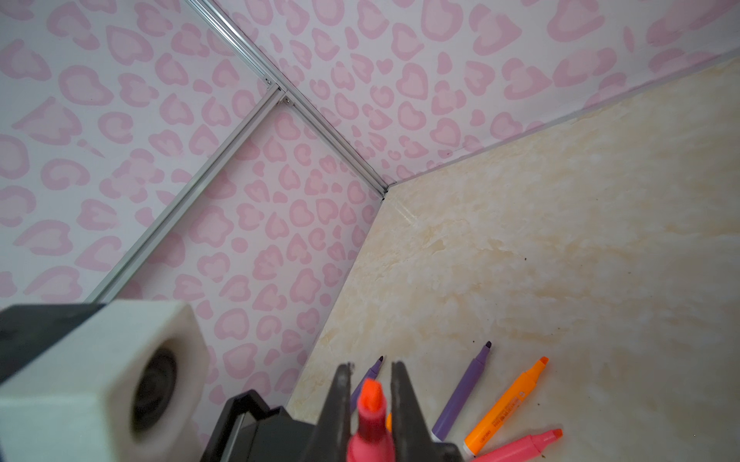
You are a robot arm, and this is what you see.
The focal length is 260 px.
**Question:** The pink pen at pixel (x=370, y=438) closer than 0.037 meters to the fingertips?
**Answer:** Yes.

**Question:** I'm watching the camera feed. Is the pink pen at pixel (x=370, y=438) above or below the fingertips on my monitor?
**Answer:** Below.

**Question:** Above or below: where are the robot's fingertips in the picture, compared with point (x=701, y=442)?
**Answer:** Above.

